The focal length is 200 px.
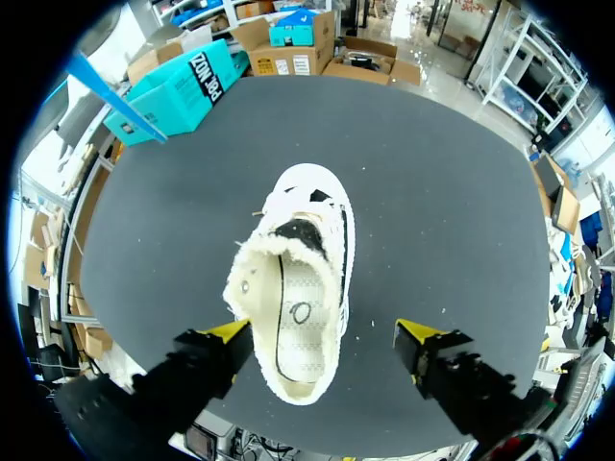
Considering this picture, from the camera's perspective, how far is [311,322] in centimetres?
21.4

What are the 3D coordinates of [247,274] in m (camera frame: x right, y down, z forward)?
(-0.056, 0.022, 0.146)

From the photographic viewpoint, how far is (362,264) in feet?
0.779

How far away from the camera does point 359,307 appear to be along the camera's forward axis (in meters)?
0.224

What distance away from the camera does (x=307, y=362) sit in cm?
19.7

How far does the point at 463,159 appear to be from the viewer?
279 millimetres

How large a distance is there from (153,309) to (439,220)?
17.98 inches

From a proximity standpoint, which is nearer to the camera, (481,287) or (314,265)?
(314,265)

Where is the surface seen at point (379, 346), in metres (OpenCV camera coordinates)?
(0.068, 0.119, 0.211)

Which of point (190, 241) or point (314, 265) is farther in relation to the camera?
point (190, 241)

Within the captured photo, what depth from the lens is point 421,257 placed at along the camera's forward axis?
23.7cm

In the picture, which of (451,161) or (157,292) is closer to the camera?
(157,292)

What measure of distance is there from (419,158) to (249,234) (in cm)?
28.3

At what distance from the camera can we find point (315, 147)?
0.934 feet

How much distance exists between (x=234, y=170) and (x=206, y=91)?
24.7cm

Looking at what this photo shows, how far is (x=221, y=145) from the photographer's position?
297 mm

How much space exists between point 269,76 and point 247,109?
15.9 centimetres
